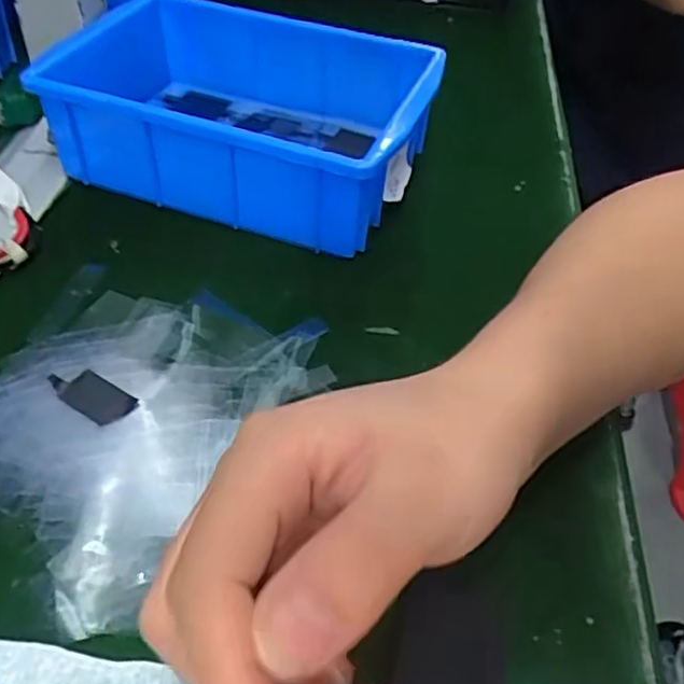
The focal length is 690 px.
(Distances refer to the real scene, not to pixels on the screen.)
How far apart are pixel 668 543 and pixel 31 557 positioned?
1.054m

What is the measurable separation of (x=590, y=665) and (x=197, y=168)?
277 millimetres

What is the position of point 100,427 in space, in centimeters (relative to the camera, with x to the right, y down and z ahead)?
(-9.9, 3.5, 28.2)

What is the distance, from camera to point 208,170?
13.74 inches

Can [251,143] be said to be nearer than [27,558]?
No

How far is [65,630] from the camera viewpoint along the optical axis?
0.231 metres

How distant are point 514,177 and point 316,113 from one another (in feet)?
0.788

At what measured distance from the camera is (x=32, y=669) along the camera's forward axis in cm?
22.3

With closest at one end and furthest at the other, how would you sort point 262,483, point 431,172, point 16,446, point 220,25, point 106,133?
point 262,483
point 16,446
point 106,133
point 220,25
point 431,172

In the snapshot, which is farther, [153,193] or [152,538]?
[153,193]

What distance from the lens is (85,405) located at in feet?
0.946

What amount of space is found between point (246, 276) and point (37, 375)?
0.357 ft

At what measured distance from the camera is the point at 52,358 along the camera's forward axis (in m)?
0.306

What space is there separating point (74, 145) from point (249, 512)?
0.967ft

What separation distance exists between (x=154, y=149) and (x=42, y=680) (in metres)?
0.244

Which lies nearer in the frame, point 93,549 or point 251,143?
point 93,549

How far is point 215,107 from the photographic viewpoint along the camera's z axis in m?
0.432

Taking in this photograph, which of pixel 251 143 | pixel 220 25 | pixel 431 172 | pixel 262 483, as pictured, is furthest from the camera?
pixel 431 172

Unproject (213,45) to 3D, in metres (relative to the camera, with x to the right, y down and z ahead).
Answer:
(-0.080, -0.186, 0.430)

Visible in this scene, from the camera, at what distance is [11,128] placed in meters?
0.428

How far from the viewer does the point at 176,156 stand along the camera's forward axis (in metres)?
0.349

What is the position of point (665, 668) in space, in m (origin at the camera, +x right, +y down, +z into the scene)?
(0.192, 0.194, 0.417)

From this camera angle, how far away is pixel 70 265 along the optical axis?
34.8 cm
